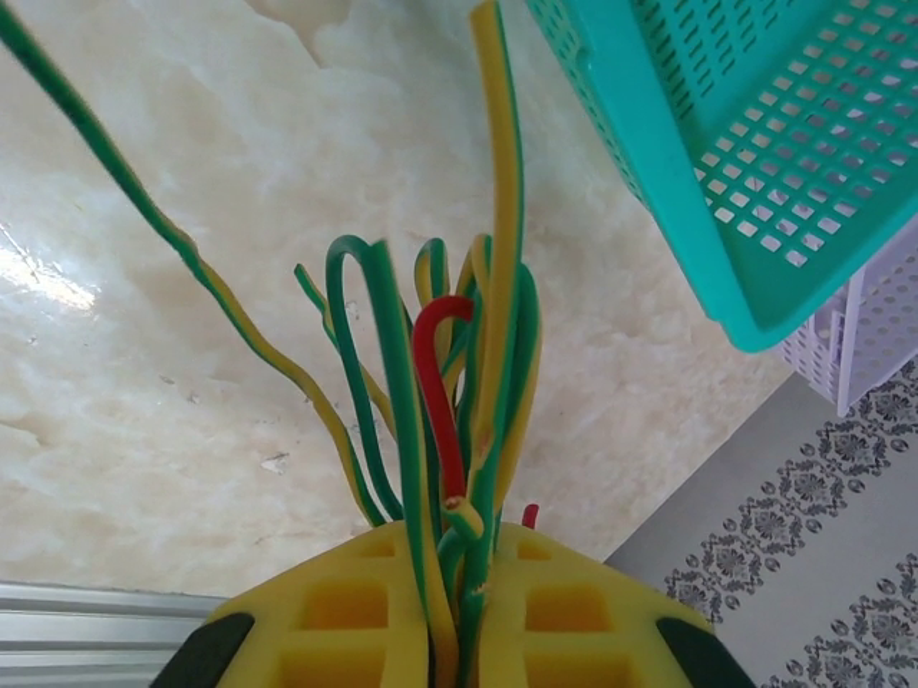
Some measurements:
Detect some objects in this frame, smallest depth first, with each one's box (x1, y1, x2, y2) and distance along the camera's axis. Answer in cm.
teal plastic basket: [528, 0, 918, 351], 28.6 cm
lavender plastic basket: [779, 215, 918, 416], 49.5 cm

